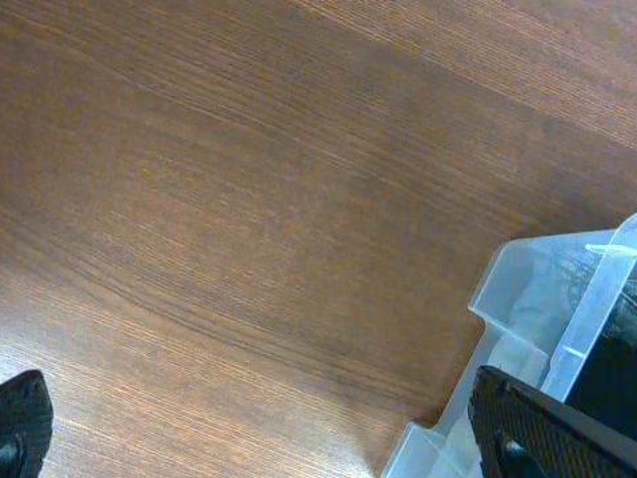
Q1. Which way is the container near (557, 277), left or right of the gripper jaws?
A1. For the container near (557, 277), it's right.

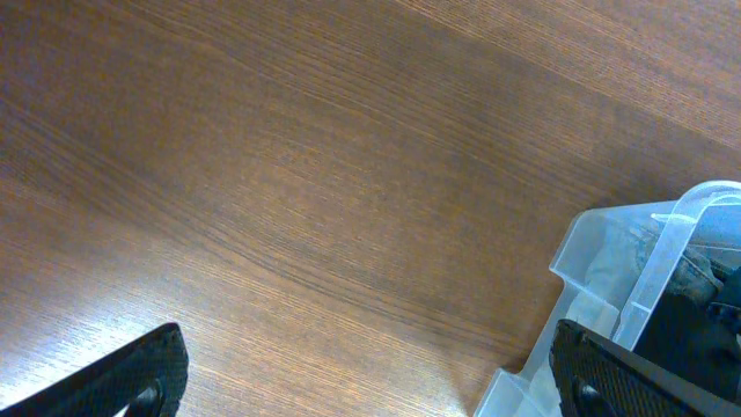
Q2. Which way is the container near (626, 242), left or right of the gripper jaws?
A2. For the container near (626, 242), it's right.

